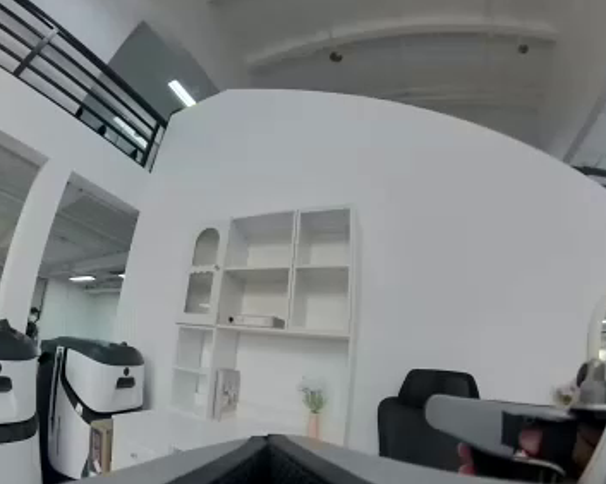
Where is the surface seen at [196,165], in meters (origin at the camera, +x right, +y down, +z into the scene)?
(-0.942, -0.727, 2.284)

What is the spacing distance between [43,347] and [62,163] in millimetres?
1443

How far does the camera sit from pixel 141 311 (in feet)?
5.962

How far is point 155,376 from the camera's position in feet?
5.000

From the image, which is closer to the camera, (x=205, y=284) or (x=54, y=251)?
(x=205, y=284)

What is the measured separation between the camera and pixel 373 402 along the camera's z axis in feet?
3.629

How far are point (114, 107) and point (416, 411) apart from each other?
3.571 metres

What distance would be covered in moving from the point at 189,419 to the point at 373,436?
3.153ft

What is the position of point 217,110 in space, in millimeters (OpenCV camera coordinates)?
(-840, -1390, 2579)

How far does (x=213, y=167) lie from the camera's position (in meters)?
2.189

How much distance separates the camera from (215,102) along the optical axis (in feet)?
8.757

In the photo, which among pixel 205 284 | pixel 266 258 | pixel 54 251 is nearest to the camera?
pixel 205 284

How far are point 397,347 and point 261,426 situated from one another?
32.24 inches

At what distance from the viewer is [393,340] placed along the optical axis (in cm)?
121.9

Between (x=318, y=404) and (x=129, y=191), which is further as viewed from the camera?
(x=129, y=191)

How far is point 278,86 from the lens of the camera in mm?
4832

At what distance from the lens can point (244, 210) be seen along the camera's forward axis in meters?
1.865

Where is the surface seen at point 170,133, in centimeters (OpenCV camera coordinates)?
(-144.4, -130.2, 274.5)

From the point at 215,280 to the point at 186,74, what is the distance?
4052 mm

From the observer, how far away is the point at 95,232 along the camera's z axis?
3.152 m

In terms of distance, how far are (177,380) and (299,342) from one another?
30.00 inches

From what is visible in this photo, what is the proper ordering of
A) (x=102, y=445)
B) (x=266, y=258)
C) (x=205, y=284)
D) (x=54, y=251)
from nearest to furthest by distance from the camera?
(x=102, y=445)
(x=205, y=284)
(x=266, y=258)
(x=54, y=251)
